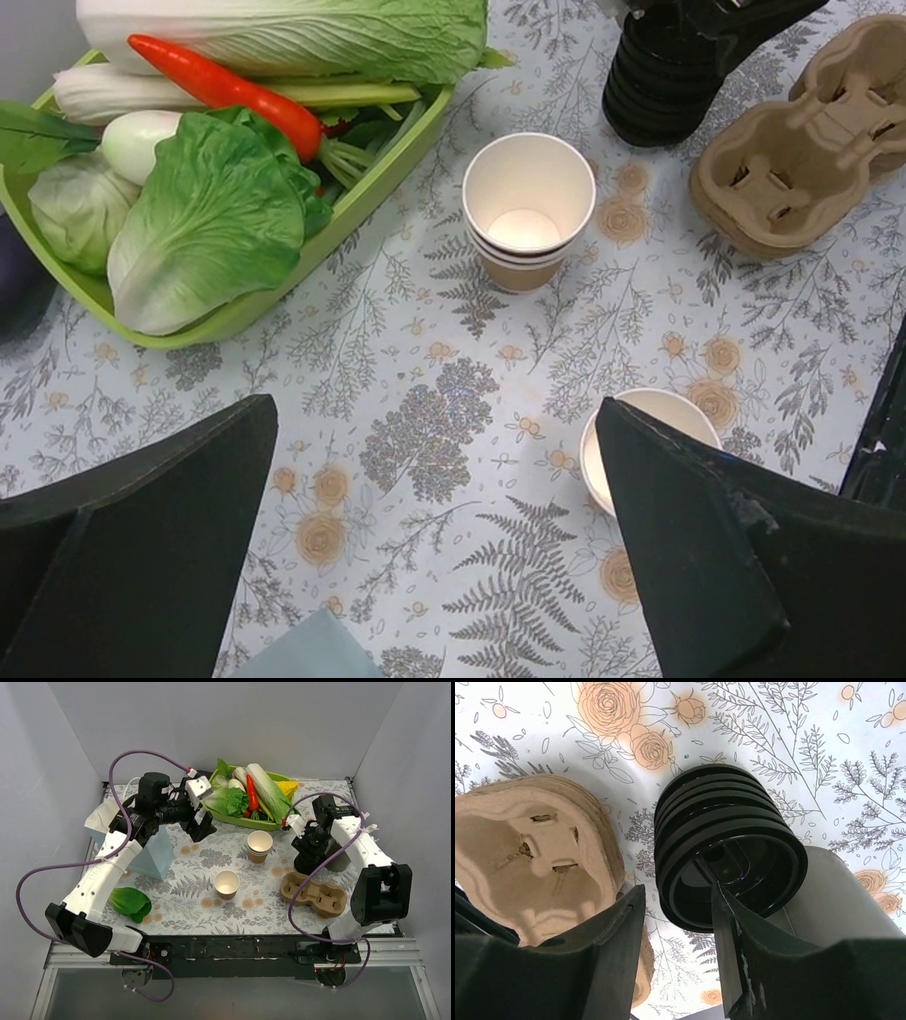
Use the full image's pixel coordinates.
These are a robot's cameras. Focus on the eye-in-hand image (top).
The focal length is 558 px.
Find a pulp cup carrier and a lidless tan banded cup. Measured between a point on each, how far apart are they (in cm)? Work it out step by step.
Pulp cup carrier: at (807, 141), depth ≈ 41.5 cm
Lidless tan banded cup: at (526, 213), depth ≈ 44.7 cm
Gap across the image ≈ 21.4 cm
Depth gap = 44.7 - 41.5 = 3.2 cm
Straight-line distance = sqrt(gap across the image^2 + depth gap^2) = sqrt(21.4^2 + 3.2^2) = 21.6 cm
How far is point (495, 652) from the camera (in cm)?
40.8
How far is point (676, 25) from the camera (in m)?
0.41
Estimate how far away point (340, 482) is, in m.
0.45
